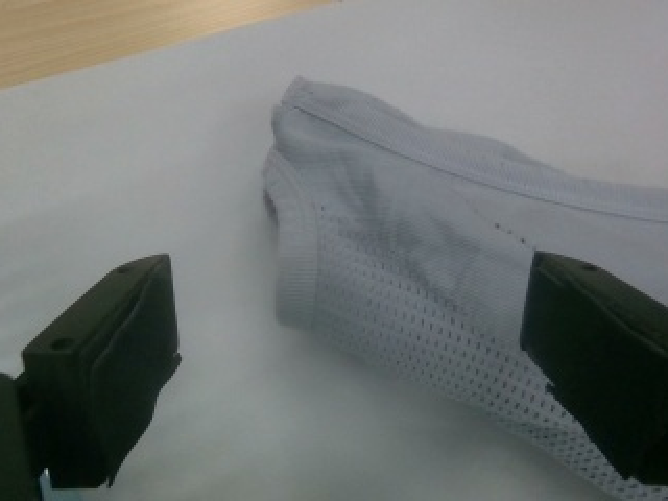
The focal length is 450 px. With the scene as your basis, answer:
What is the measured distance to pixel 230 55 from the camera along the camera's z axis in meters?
0.25

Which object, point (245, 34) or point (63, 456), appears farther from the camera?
point (245, 34)

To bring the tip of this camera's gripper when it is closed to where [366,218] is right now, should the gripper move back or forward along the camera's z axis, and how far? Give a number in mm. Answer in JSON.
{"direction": "forward", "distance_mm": 37}

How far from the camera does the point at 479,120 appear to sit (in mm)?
260

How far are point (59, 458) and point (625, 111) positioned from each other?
0.33m

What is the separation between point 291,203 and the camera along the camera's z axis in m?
0.16

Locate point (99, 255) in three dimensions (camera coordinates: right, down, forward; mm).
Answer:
(-105, 2, 196)

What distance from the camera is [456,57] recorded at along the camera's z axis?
277 mm

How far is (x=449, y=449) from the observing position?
19.0cm

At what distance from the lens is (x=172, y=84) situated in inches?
9.37

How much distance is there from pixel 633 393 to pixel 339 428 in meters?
0.13

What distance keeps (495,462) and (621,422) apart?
5.31 inches

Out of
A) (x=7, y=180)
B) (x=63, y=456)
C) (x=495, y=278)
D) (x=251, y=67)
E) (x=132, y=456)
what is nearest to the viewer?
(x=63, y=456)

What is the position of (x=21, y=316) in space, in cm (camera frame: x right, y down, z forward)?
(-13.1, 2.8, 18.2)

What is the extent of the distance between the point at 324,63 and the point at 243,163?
0.08m

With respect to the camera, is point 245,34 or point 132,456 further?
point 245,34

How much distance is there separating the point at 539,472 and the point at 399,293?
0.362 ft

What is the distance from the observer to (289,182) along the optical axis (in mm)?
163

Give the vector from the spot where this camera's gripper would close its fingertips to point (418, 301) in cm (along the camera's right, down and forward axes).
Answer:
(2.5, 0.9, 3.4)

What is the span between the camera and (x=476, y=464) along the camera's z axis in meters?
0.19

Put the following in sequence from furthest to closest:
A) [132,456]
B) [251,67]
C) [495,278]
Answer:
[251,67] → [132,456] → [495,278]

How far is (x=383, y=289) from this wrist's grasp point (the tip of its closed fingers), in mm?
38

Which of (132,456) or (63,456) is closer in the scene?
(63,456)

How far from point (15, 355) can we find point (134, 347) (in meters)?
0.14

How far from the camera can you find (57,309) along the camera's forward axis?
18.5cm

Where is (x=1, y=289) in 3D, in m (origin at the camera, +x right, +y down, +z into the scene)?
(-0.143, 0.017, 0.184)

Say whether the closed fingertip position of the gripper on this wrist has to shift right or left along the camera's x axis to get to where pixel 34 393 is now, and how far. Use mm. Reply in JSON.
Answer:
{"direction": "left", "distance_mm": 45}
